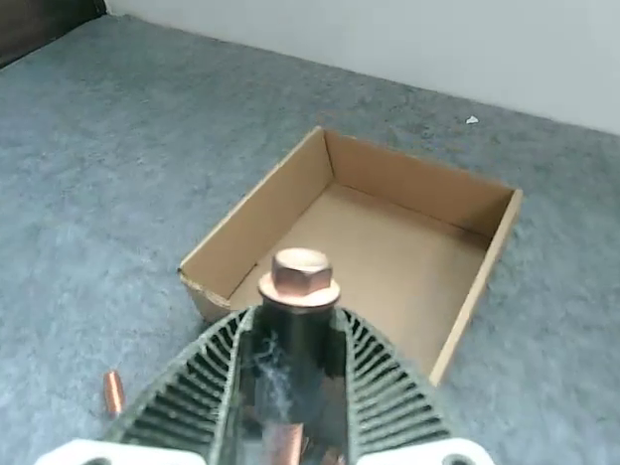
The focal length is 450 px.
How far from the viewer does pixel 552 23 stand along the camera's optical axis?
1.116 ft

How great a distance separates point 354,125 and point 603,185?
20.8cm

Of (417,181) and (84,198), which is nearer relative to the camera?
(417,181)

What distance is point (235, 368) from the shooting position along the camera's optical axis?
0.331 ft

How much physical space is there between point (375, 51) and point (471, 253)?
0.809 feet

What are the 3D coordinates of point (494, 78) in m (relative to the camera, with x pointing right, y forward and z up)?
(0.164, 0.397, 0.137)

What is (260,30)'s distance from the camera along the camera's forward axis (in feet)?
1.679

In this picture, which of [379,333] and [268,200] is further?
[268,200]

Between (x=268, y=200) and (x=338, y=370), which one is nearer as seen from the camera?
(x=338, y=370)

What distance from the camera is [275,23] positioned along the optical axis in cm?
49.2

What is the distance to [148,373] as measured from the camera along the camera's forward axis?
274 mm

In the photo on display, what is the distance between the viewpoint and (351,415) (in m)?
0.087

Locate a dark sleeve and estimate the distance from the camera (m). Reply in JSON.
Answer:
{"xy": [290, 352], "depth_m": 0.113}

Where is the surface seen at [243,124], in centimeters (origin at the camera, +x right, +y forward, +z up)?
(-6.4, 43.5, 10.4)

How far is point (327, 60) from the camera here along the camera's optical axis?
0.486 metres

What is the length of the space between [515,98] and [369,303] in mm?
247

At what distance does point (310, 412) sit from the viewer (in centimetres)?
12.0

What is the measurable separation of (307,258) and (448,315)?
18.8cm
